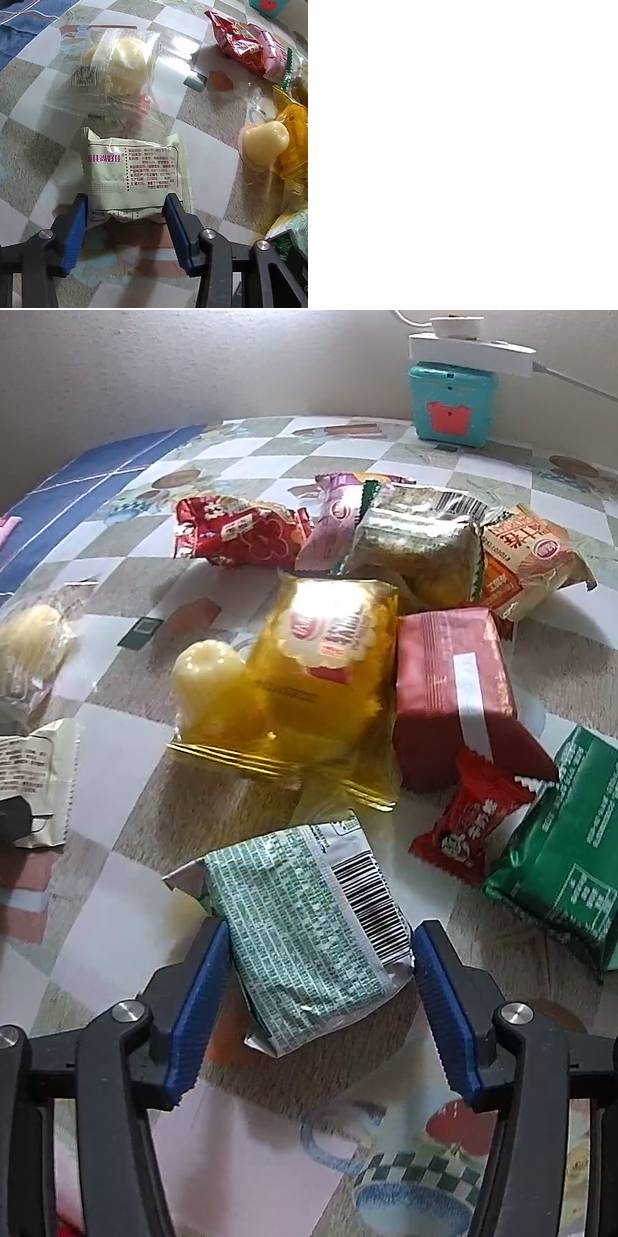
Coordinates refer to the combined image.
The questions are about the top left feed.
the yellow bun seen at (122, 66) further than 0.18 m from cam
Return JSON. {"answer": false}
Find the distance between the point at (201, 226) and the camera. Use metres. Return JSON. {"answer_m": 0.087}
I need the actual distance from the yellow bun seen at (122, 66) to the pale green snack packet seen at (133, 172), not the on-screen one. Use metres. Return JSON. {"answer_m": 0.067}
